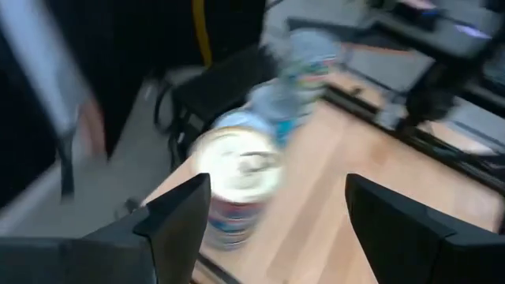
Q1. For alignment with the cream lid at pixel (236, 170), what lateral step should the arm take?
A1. 1.3 in left

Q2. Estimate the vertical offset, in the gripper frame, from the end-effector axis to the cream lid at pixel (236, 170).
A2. 3.2 in down

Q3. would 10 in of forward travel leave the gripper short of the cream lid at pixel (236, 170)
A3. no

